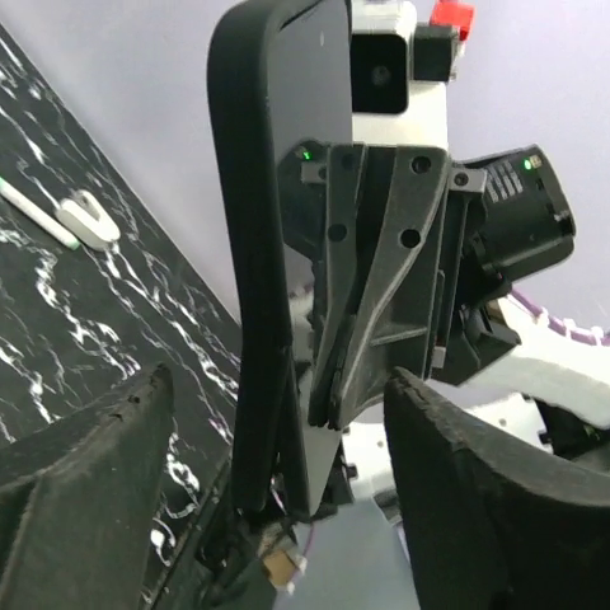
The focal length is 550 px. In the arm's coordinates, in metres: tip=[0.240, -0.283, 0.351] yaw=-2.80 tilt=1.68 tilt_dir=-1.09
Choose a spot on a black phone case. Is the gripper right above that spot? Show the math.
Black phone case: at (247, 191)
Going straight down, the gripper lands: left of the image
Offset right in the image ~ -0.048 m (as if seen from straight overhead; perspective puts the point's pixel right of the landing spot)
Offset up in the image ~ -0.003 m
Image right, in the arm's axes = (cos(yaw), sin(yaw)) = (cos(-2.80), sin(-2.80)) = (-0.942, -0.335)
Image up, in the arm's axes = (-sin(yaw), cos(yaw)) = (0.335, -0.942)
Move = offset right * image right + offset up * image up = -0.048 * (-0.942, -0.335) + (-0.003) * (0.335, -0.942) = (0.044, 0.019) m
New position = tip + move = (0.240, -0.283) + (0.044, 0.019) = (0.284, -0.264) m
Distance to move = sqrt(0.044**2 + 0.019**2) = 0.048 m
Lined up (within 0.02 m)? 0.048 >= 0.02, so no
